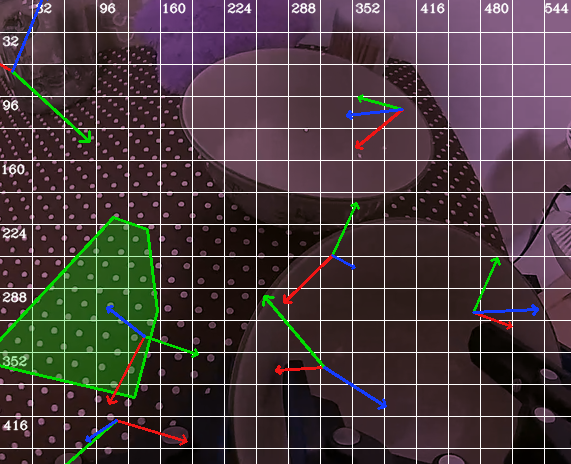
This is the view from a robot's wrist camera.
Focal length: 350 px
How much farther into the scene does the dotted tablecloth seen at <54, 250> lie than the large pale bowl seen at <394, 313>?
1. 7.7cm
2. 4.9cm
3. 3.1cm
2.
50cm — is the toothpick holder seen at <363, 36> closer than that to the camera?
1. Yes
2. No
1.
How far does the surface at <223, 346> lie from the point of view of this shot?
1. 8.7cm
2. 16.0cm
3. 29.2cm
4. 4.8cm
2.
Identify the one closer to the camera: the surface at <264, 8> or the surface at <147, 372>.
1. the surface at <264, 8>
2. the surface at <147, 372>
2.
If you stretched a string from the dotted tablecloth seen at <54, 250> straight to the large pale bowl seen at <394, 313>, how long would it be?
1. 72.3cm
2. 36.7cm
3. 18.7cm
3.
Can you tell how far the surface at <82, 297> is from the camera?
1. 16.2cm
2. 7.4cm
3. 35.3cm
1.
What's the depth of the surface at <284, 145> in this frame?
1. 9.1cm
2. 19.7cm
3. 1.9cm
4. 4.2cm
2.
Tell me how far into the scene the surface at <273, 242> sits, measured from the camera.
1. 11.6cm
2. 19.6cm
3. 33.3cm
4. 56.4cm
2.
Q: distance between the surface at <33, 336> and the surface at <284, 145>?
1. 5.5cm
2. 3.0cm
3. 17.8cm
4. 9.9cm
3.
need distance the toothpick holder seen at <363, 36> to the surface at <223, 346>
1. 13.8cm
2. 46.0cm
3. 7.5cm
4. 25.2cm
4.
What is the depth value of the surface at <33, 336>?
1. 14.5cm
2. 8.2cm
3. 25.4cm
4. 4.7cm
1.
